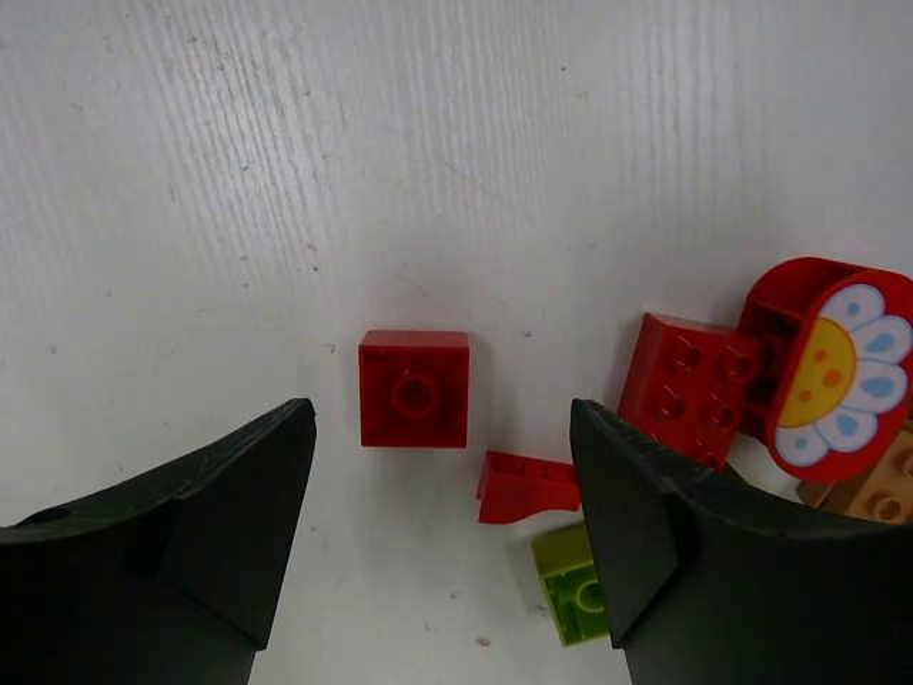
If a horizontal line sweeps down the photo from its top edge, which would it touch first, the green brick at [562, 552] or the small red studded plastic brick at [414, 371]?
A: the small red studded plastic brick
B: the green brick
A: the small red studded plastic brick
If a person described the small red studded plastic brick at [414, 371] as being to the left of the green brick at [562, 552] here, did they get it right?
A: yes
B: no
A: yes
Sweeping your eyes across the image from left to right, which do you reach first, the green brick at [562, 552] or the small red studded plastic brick at [414, 371]?
A: the green brick
B: the small red studded plastic brick
B: the small red studded plastic brick
